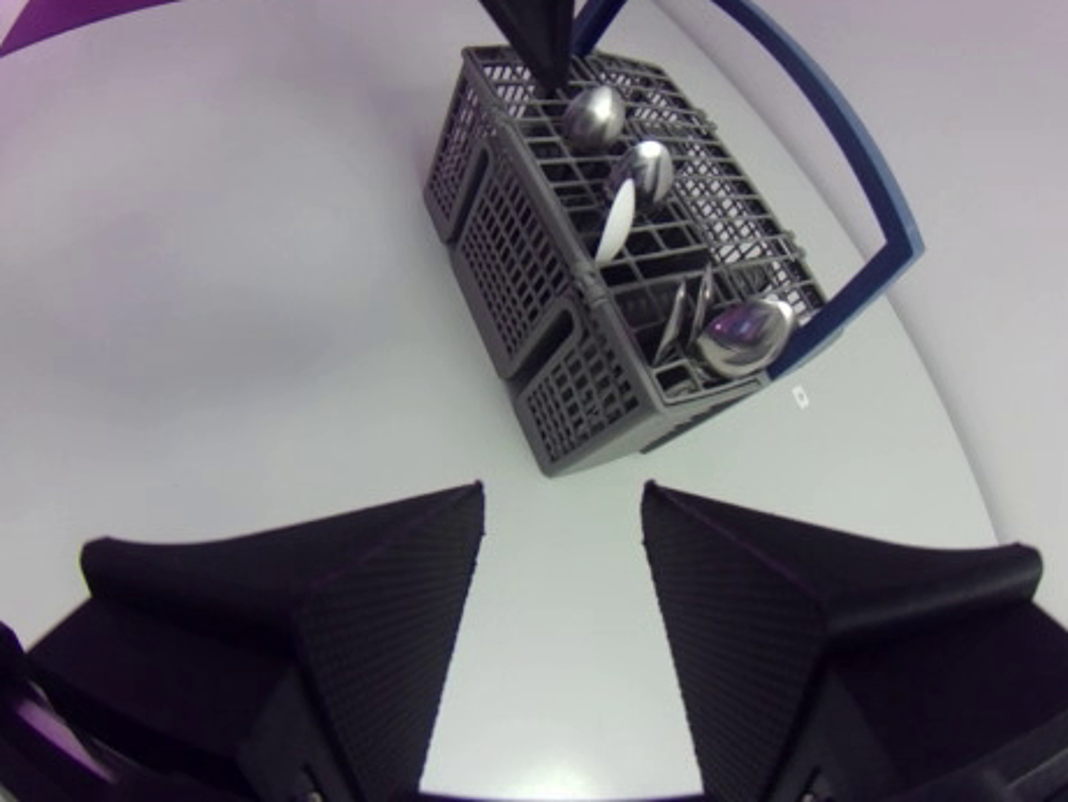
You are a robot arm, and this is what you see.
Could you tell me how long the spoon at (742, 339) is in the real world? Roughly is fine. about 38 mm
